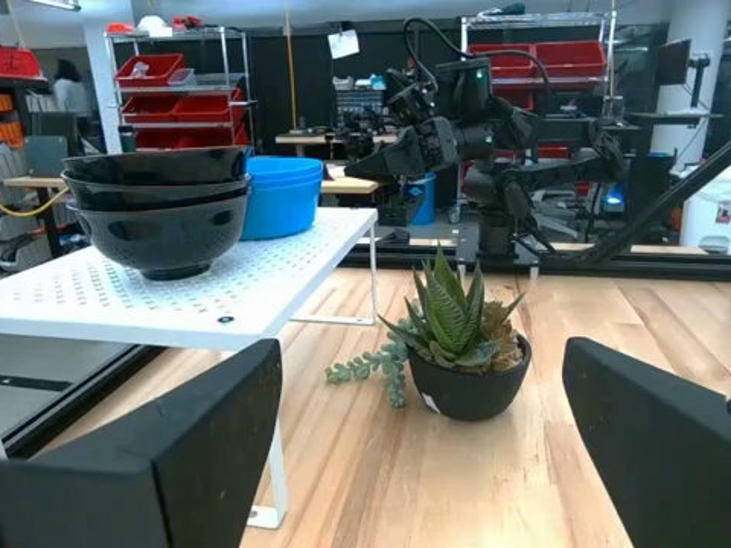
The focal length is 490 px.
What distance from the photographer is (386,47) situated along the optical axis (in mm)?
4457

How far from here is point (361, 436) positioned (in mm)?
399

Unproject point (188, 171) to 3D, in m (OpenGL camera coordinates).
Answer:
(-0.105, 0.061, -0.296)

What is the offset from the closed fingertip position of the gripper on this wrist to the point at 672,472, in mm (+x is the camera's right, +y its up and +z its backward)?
(32, -10, 37)

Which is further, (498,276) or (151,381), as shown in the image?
(498,276)

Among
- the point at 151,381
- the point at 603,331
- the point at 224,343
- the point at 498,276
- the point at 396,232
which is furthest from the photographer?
the point at 396,232

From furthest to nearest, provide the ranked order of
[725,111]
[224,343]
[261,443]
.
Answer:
[725,111], [224,343], [261,443]

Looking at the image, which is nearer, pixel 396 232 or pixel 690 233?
pixel 396 232

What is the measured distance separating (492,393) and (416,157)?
1.049ft

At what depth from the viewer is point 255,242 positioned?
0.44 metres

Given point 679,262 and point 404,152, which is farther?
point 679,262

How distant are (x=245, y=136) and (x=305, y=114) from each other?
60.0cm

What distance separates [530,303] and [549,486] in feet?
1.12

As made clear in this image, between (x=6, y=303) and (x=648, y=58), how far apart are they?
15.490 ft

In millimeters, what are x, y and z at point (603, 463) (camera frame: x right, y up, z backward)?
(45, -36, -90)

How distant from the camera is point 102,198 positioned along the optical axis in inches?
11.56

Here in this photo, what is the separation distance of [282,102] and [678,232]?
11.574ft

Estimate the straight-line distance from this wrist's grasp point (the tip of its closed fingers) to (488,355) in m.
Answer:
0.27

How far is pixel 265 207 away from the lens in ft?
1.44

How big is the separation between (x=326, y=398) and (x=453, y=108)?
0.41 metres

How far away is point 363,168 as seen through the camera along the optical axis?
0.61m

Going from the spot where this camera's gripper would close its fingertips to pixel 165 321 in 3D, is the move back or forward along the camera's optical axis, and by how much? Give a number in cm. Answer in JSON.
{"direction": "forward", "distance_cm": 17.0}

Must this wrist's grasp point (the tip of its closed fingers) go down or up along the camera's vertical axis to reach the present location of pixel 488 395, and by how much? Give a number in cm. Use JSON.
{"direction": "down", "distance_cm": 7.5}

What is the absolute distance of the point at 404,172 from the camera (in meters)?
0.60

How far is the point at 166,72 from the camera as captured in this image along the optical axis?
14.198 feet

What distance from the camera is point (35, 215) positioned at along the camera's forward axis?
2755mm

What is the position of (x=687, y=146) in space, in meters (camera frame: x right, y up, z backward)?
(2.951, 1.165, -4.384)
